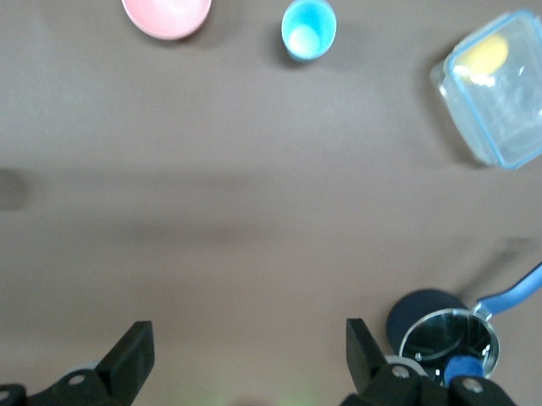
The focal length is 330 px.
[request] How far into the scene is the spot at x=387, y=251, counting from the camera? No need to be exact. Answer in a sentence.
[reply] From the viewpoint of this photo, the spot at x=387, y=251 is 61 centimeters away.
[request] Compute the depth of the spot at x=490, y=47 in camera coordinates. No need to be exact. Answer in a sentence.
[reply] The camera is separated from the spot at x=490, y=47 by 48 centimeters.
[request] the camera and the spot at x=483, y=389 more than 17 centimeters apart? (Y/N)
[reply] N.
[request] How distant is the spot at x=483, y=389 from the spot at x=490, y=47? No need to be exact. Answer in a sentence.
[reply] A straight line from the spot at x=490, y=47 to the spot at x=483, y=389 would be 55 centimeters long.
